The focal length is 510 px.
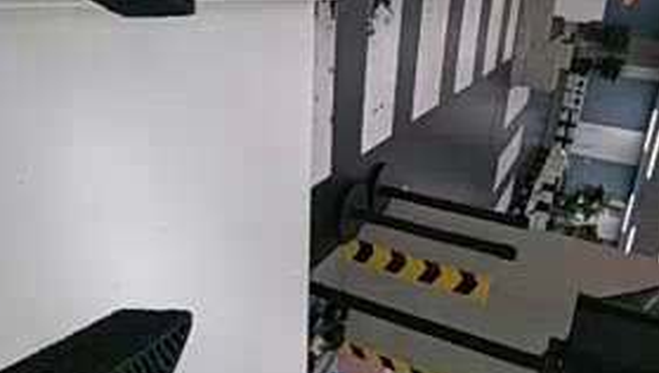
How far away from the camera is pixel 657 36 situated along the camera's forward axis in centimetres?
1246.0

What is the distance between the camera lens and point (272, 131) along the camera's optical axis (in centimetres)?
61.6

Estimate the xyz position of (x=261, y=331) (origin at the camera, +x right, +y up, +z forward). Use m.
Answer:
(-0.088, -0.192, 0.700)

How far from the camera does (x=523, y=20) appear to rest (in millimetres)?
6040

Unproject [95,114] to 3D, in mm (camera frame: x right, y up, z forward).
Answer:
(-177, 56, 410)

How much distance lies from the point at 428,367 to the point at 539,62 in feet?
15.691

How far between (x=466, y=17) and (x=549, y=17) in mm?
3608

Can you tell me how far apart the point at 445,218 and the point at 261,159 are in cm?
284.8

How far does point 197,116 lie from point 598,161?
15.811m

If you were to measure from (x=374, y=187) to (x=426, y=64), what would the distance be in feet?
3.161

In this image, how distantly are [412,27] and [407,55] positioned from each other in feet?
0.546

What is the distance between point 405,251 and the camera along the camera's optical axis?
2742mm

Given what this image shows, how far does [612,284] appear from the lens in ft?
8.201

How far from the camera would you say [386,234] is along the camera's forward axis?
2.860 meters

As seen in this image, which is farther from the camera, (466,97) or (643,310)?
(466,97)

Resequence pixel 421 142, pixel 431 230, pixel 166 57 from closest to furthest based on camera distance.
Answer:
pixel 166 57
pixel 431 230
pixel 421 142

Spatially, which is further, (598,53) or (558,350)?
(598,53)

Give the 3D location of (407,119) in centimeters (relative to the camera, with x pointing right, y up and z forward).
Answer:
(50.5, 43.3, 324.2)

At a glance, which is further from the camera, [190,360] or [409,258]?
[409,258]

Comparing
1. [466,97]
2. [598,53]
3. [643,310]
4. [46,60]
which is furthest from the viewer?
[598,53]

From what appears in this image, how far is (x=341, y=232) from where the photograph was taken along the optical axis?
2695 millimetres

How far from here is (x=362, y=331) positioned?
290.4 centimetres

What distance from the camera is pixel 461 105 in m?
4.361
